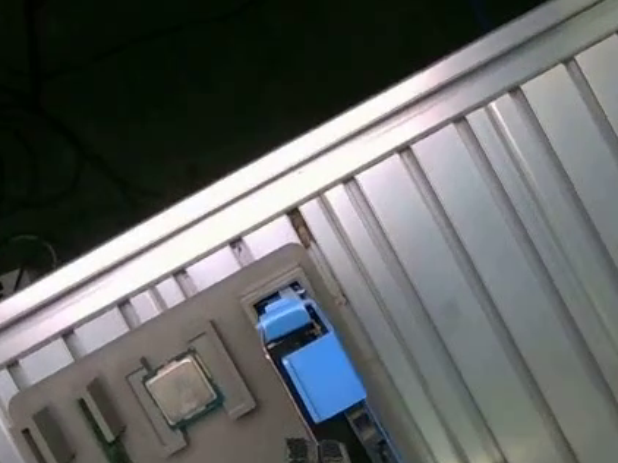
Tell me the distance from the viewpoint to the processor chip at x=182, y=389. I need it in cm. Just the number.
34.0
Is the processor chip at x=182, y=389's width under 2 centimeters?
No
